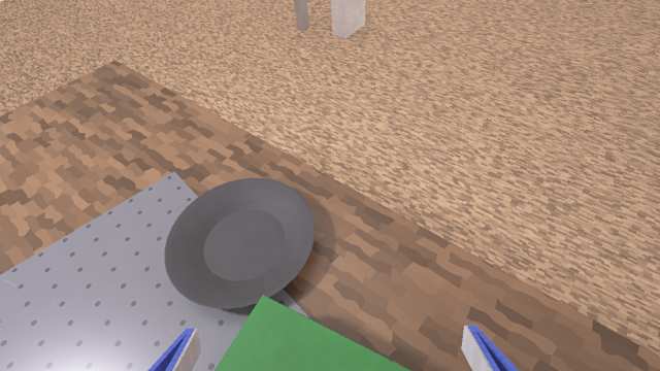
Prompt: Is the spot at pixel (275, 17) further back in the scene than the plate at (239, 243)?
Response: Yes

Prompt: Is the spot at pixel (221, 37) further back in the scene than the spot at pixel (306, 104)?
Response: Yes

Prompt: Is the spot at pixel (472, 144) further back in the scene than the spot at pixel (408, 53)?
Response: No

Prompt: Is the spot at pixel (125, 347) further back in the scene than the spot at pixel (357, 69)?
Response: No

